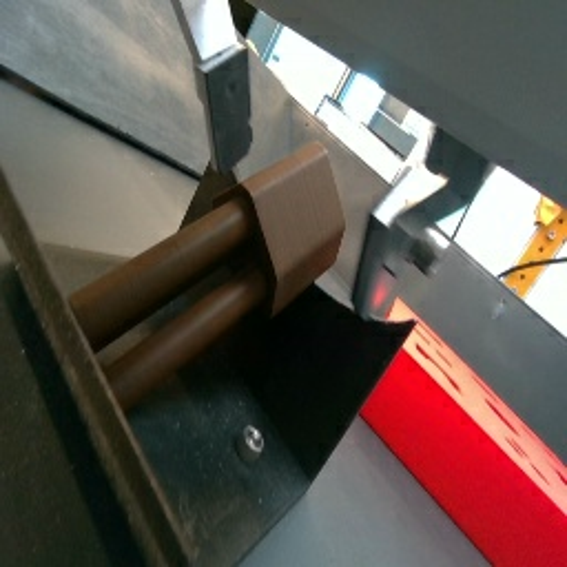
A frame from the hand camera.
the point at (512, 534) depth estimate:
21.9 centimeters
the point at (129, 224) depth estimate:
21.9 centimeters
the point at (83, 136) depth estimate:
27.1 centimeters
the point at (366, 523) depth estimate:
16.7 centimeters
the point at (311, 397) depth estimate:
15.0 centimeters
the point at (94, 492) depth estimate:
9.5 centimeters
